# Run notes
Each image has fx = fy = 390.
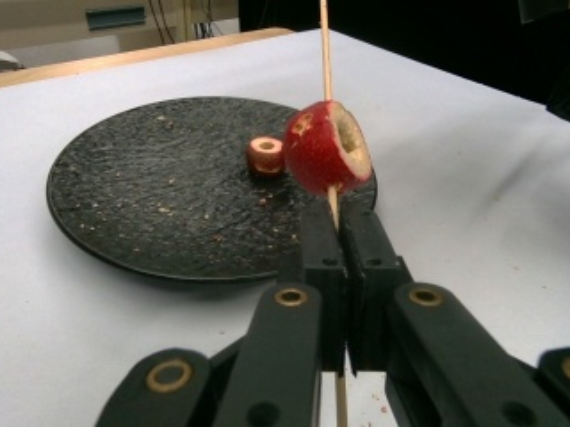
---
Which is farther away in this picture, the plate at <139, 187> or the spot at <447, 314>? plate at <139, 187>
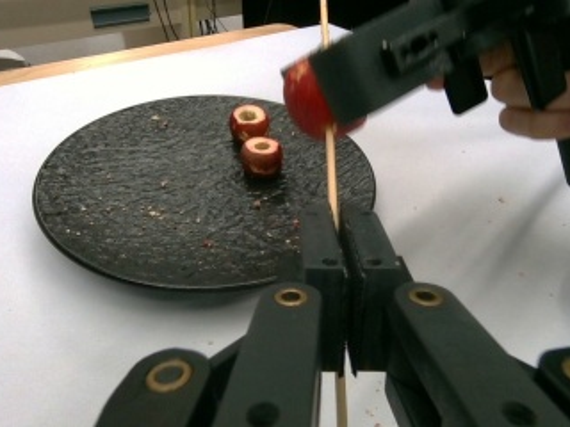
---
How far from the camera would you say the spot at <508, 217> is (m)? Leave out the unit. 0.269
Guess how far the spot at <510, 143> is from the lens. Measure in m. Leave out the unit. 0.355
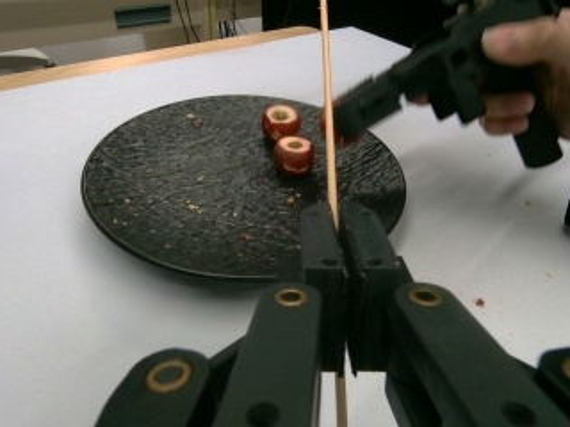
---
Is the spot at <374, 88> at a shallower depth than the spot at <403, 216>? Yes.
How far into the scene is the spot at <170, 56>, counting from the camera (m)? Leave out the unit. 0.517
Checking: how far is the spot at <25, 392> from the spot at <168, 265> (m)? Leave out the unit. 0.075
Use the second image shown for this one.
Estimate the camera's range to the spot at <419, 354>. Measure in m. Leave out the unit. 0.060
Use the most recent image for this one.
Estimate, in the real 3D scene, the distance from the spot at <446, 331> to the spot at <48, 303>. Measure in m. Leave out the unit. 0.198
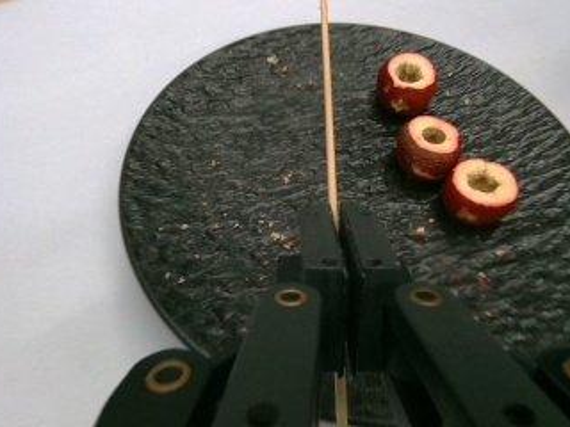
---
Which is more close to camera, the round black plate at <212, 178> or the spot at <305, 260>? spot at <305, 260>
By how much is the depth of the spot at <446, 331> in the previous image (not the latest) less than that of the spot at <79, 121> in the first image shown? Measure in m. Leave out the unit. 0.271
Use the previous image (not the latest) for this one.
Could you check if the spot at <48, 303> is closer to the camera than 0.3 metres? Yes.
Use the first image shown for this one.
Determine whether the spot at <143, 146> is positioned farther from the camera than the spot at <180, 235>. Yes.
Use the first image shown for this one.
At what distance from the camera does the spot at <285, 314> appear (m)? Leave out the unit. 0.068
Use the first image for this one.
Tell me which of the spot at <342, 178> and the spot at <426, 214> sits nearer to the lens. spot at <342, 178>
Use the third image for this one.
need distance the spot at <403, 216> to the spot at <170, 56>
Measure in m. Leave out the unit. 0.402
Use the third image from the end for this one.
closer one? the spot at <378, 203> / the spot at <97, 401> spot at <97, 401>
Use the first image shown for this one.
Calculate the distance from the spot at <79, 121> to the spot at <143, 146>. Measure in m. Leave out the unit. 0.090
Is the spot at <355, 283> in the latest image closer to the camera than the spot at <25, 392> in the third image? Yes.
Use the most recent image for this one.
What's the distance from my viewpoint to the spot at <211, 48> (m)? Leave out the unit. 0.245
